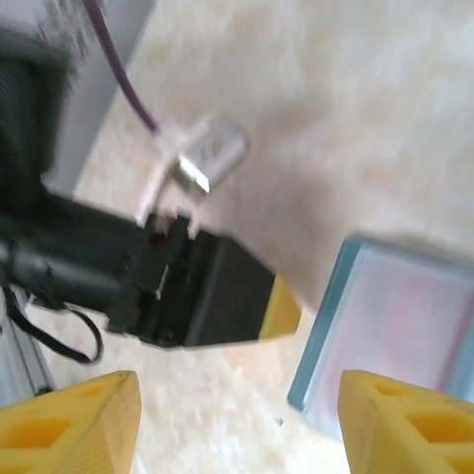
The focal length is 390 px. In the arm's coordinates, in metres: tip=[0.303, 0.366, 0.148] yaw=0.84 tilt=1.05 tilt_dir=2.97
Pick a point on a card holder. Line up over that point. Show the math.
Card holder: at (414, 337)
Spot straight below the gripper: (431, 390)
Offset right in the picture ≈ 0.002 m
Offset up in the picture ≈ 0.023 m
Picture right, in the arm's axes = (cos(yaw), sin(yaw)) = (cos(0.84), sin(0.84)) = (0.667, 0.745)
Picture up, in the arm's axes = (-sin(yaw), cos(yaw)) = (-0.745, 0.667)
Move = offset right × picture right + offset up × picture up = 0.002 × (0.667, 0.745) + 0.023 × (-0.745, 0.667) = (-0.016, 0.017) m
Goal = tip + move = (0.303, 0.366) + (-0.016, 0.017) = (0.287, 0.383) m
Length of the move = √((-0.016)² + 0.017²) = 0.023 m
Already lined up (within 0.02 m)? 0.023 ≥ 0.02, so no
